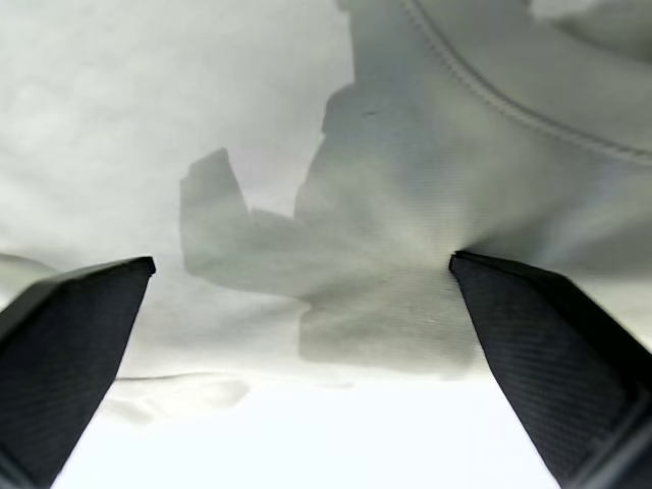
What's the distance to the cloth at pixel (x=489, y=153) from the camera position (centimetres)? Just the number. 8.2
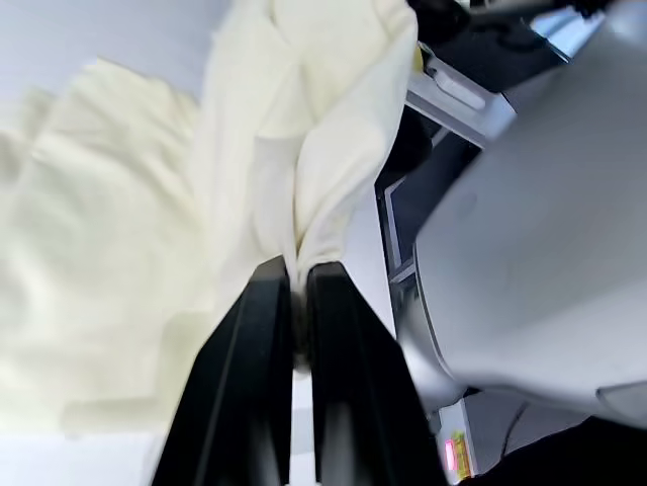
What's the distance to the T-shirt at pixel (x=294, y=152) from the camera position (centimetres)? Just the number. 10.6
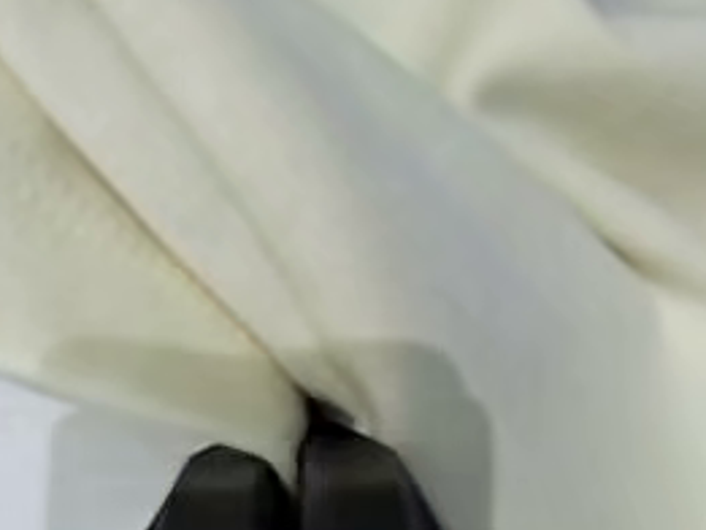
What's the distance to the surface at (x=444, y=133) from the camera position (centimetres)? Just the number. 11.2
